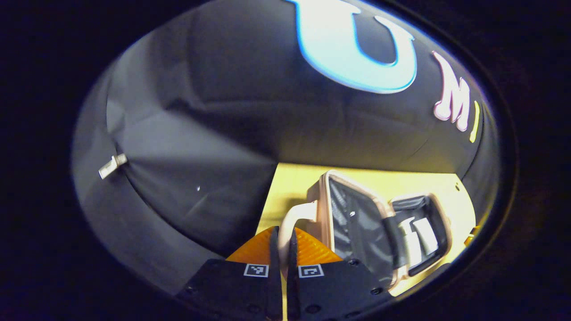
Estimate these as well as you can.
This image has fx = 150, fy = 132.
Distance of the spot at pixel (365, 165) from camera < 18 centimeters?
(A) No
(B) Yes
(A) No
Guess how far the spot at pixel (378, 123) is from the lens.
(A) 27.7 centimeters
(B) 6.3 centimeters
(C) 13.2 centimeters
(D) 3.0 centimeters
(A) 27.7 centimeters
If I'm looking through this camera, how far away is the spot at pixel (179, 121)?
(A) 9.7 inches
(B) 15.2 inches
(A) 9.7 inches
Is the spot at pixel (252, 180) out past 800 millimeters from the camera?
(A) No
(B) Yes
(A) No
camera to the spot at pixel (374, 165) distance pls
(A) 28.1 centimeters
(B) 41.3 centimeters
(B) 41.3 centimeters
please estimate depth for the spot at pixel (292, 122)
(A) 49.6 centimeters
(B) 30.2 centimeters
(B) 30.2 centimeters
